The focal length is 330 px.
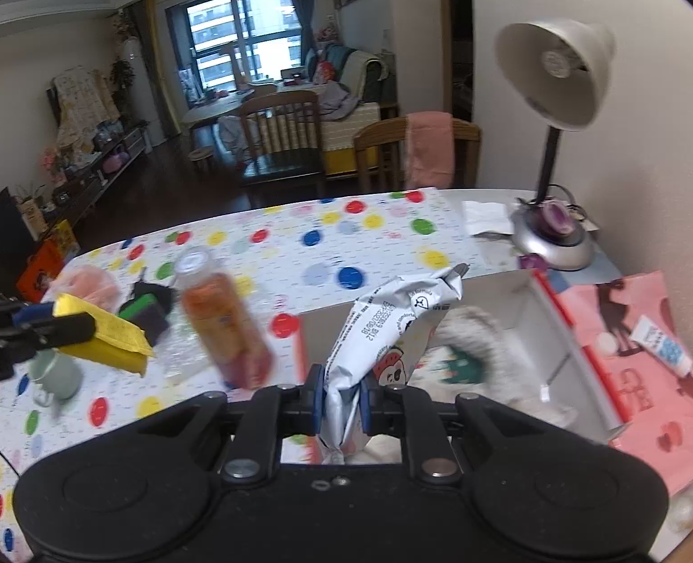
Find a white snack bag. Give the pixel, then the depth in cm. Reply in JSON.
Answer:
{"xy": [385, 315], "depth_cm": 14.7}

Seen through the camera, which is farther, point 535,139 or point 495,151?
point 495,151

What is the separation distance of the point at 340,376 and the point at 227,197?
8.579 feet

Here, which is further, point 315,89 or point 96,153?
point 96,153

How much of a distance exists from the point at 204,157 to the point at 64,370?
3059 millimetres

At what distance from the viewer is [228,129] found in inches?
93.50

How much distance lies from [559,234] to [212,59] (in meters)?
5.273

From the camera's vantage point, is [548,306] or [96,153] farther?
[96,153]

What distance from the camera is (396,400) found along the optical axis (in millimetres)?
96

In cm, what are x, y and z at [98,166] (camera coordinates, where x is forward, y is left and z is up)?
(284.1, 278.9, 133.1)

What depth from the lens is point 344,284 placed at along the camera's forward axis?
0.520m

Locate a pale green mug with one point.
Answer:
(55, 376)

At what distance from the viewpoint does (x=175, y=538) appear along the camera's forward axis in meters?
0.033

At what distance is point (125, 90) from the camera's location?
10.682 ft

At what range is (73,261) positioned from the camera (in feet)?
2.284

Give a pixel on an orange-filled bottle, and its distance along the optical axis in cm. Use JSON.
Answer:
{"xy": [219, 318], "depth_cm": 31.4}

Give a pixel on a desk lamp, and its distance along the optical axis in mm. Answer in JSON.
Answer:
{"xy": [552, 121], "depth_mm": 326}

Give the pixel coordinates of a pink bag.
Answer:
(642,346)

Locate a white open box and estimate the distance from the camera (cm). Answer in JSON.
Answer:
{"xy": [555, 341], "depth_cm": 32.1}

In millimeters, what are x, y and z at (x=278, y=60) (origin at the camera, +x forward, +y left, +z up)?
(4086, 993, 3273)

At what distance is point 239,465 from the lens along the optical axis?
0.053 metres

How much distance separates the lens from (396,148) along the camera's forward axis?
1.107 metres

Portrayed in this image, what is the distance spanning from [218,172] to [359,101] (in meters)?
1.645
